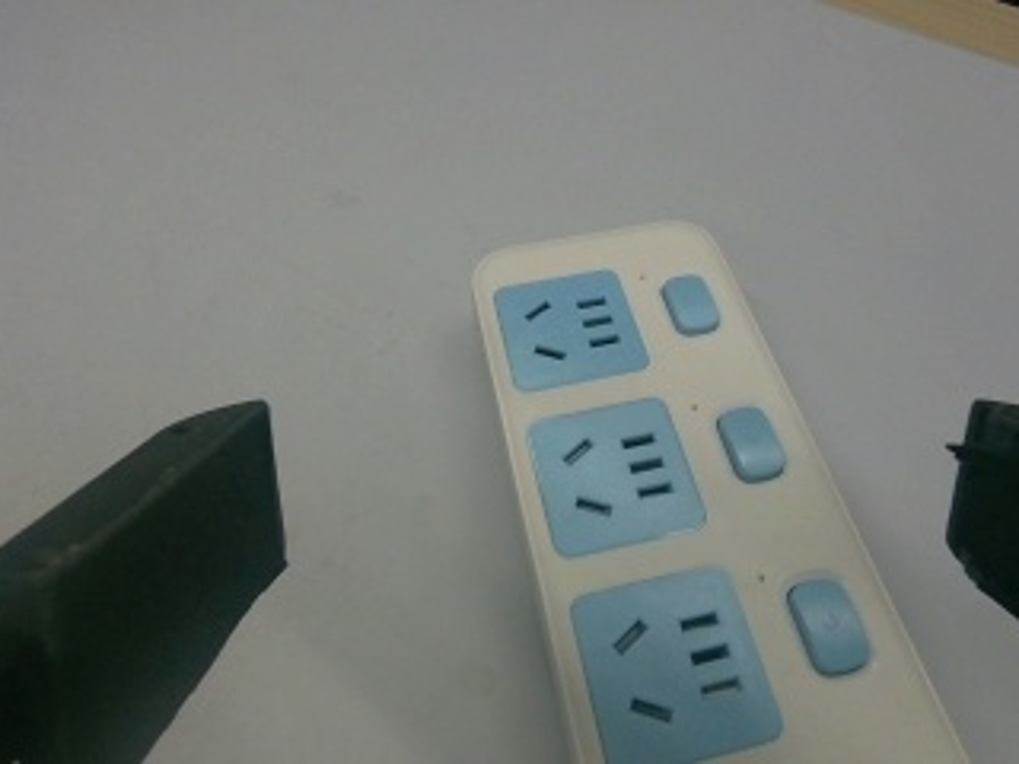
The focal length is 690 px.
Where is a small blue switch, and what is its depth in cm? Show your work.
Position in the image: (753, 447)
Endpoints: (738, 408), (766, 479)
Apparent span = √((766 − 738)² + (479 − 408)²) = 76 px
Real span ≈ 1.8 cm
Distance = focal length × real span / apparent span = 690 × 1.8 / 76 = 16.3 cm
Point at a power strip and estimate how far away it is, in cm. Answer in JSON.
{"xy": [733, 654], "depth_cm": 13.5}
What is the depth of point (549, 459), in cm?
15.8
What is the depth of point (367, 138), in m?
0.27
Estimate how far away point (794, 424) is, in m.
0.16
